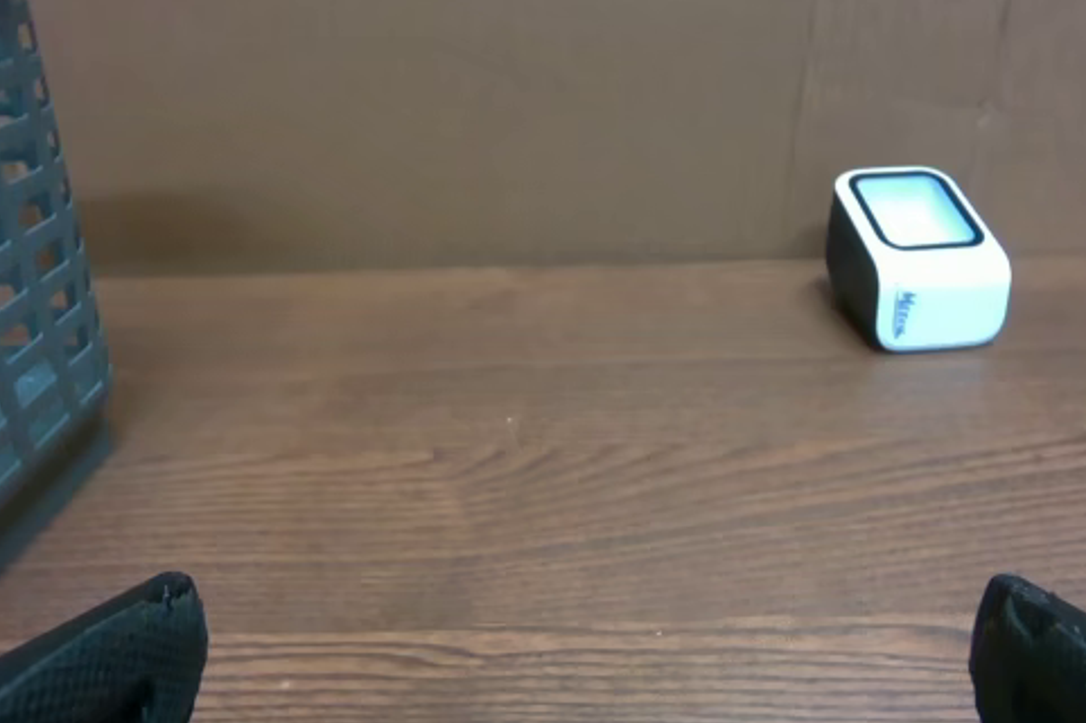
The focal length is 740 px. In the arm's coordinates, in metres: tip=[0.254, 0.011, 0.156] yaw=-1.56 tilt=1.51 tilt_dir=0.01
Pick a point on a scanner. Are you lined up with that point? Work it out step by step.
Scanner: pixel (917, 258)
Going straight down, the gripper lands: below the picture
Offset right in the picture ~ 0.212 m
Offset up in the picture ~ 0.366 m
Picture right, in the arm's axes = (cos(yaw), sin(yaw)) = (cos(-1.56), sin(-1.56)) = (0.011, -1.000)
Picture up, in the arm's axes = (-sin(yaw), cos(yaw)) = (1.000, 0.011)
Move = offset right * picture right + offset up * picture up = 0.212 * (0.011, -1.000) + 0.366 * (1.000, 0.011) = (0.368, -0.208) m
Goal = tip + move = (0.254, 0.011) + (0.368, -0.208) = (0.622, -0.197) m
Distance to move = sqrt(0.368**2 + (-0.208)**2) = 0.423 m
Lined up (within 0.02 m)? 0.423 >= 0.02, so no
